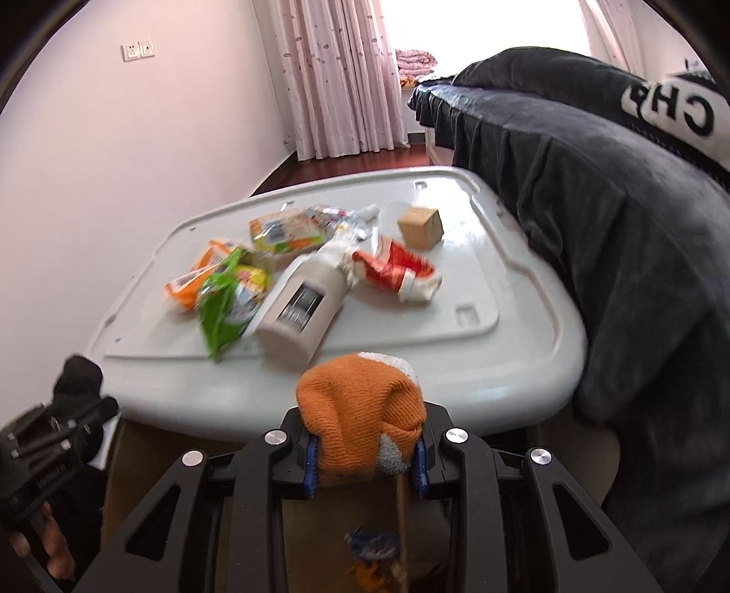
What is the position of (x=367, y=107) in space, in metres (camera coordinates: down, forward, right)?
(-1.417, 1.516, -0.002)

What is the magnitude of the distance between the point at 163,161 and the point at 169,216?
21.5 centimetres

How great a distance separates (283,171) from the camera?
5.494ft

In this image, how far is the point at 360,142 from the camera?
1737 mm

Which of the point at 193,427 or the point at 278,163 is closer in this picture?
the point at 193,427

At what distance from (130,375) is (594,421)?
18.12 inches

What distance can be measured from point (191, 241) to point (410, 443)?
1.733ft

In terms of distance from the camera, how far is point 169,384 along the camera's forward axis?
22.0 cm

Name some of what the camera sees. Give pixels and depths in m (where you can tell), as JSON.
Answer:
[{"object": "wooden block", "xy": [422, 226], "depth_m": 0.271}, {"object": "pouch", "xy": [297, 228], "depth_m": 0.309}, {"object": "dark blanket-covered bed", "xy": [616, 205]}, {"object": "red wrapper", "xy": [393, 269], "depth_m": 0.221}, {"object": "cardboard box", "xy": [347, 538], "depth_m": 0.366}]

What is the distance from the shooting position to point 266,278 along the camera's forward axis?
272mm

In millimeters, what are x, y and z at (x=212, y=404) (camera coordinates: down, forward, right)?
(71, 195, -126)

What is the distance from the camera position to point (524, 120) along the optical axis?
25.4 cm

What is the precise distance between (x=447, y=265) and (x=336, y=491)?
16.50 inches

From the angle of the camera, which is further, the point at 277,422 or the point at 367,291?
the point at 367,291

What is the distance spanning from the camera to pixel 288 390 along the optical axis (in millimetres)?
199

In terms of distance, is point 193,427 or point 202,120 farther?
point 202,120

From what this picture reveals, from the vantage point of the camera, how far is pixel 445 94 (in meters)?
0.60

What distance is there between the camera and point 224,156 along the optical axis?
41.47 inches
